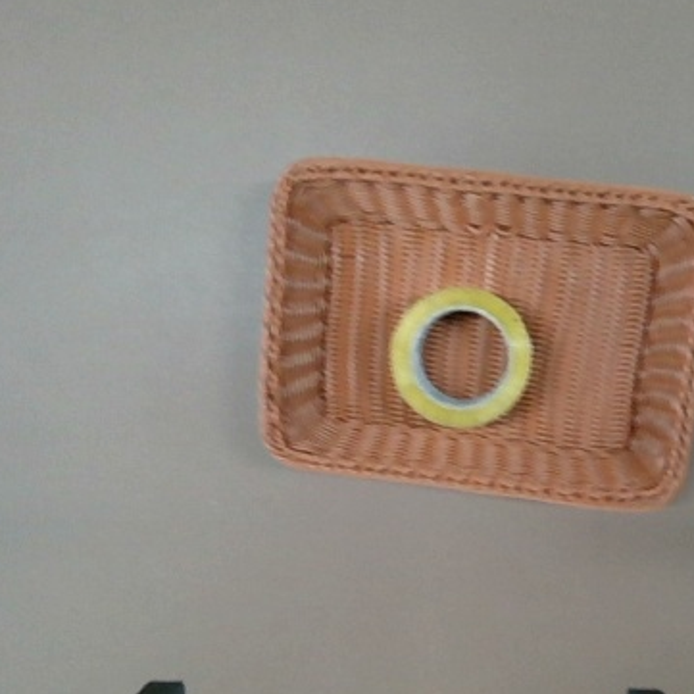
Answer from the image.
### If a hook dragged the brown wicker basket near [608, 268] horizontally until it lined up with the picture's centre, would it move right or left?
left

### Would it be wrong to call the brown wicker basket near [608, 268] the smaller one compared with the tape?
yes

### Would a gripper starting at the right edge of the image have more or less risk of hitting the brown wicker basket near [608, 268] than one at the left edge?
more

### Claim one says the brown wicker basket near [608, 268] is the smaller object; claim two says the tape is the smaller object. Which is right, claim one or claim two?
claim two

